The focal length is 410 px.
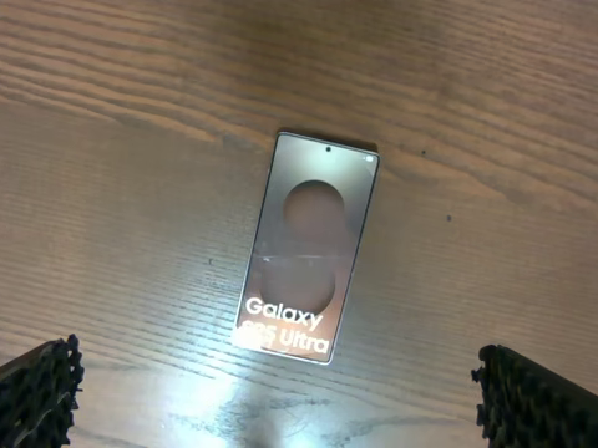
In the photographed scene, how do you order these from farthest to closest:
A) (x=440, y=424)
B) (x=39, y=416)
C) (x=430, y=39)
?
(x=440, y=424) > (x=430, y=39) > (x=39, y=416)

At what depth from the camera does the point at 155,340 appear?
30.9 cm

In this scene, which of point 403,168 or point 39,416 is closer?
point 39,416

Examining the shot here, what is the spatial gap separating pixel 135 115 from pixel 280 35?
121 mm

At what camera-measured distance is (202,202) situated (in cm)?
30.1

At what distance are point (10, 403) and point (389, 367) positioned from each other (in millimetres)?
291

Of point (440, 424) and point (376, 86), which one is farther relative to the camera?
point (440, 424)

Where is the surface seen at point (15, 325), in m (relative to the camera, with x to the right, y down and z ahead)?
(-0.218, 0.078, 0.302)

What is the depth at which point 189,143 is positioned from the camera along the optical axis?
296mm

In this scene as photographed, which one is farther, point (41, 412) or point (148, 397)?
point (148, 397)

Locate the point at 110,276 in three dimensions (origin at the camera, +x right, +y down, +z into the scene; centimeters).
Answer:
(-14.4, 4.0, 30.3)

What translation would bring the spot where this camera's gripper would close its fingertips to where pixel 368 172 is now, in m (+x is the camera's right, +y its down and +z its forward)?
(0.053, -0.071, 0.201)

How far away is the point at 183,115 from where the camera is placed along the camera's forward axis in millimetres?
294

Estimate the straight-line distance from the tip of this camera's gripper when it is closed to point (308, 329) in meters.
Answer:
0.214

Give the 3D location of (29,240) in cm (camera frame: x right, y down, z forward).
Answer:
(-20.3, 1.3, 29.7)

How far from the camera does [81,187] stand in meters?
0.295

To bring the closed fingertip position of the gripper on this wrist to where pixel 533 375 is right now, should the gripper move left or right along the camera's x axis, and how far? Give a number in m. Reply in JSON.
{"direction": "right", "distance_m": 0.048}

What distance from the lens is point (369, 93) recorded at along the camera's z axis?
0.300 meters

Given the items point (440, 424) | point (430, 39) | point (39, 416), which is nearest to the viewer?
point (39, 416)

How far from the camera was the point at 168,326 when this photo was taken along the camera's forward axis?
30.9 centimetres

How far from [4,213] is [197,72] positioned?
17.8 cm

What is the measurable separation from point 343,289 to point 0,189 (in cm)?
26.6

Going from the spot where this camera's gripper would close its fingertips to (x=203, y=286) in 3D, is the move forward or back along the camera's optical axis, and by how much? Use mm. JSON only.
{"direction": "forward", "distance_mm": 212}

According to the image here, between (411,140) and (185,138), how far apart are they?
6.62 inches

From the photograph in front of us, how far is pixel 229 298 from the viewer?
12.17 inches

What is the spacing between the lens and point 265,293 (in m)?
0.302

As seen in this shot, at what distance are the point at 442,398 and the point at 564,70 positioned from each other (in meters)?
0.270
